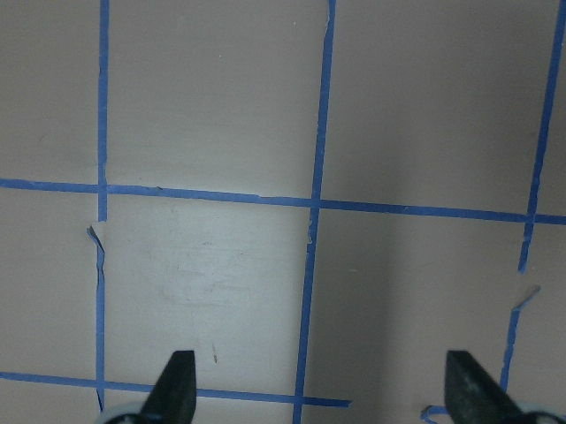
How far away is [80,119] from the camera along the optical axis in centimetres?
45.2

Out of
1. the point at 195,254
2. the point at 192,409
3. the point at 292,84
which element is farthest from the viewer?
the point at 195,254

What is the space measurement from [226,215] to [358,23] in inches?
9.92

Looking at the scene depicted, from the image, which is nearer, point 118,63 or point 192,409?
point 192,409

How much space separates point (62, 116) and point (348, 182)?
0.326m

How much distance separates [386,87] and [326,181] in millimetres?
119

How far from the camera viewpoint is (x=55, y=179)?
462mm

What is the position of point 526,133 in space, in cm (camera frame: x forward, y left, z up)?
(44.5, -26.1, 8.5)

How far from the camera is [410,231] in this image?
0.462 m

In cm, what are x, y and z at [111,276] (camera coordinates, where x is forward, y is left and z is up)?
(47.6, 20.4, -7.6)

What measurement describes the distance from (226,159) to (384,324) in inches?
10.36

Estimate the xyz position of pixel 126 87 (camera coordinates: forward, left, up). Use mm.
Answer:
(446, 175, 136)

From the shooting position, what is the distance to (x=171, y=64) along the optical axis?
0.442 m

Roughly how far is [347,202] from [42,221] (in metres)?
0.348

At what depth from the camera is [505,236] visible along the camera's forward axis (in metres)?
0.461

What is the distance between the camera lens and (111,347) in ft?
1.602

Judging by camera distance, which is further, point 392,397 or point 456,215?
point 392,397

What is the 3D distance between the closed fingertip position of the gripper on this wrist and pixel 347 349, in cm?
34.4

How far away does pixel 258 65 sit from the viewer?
0.439 meters

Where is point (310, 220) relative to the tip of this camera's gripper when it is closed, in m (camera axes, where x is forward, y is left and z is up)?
(0.302, -0.015, 0.048)

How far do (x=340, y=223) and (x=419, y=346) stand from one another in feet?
0.577

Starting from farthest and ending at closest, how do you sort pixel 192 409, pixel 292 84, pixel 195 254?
pixel 195 254 > pixel 292 84 > pixel 192 409

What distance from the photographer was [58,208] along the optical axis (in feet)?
1.530

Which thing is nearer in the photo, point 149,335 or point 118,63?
point 118,63

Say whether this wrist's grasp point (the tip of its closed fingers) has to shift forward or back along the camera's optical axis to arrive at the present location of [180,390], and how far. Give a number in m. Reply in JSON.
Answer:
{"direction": "back", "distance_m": 0.034}

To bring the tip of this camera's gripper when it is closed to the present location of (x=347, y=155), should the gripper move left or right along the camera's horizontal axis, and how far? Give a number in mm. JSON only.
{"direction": "right", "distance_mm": 55}

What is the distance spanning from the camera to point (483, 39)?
432mm
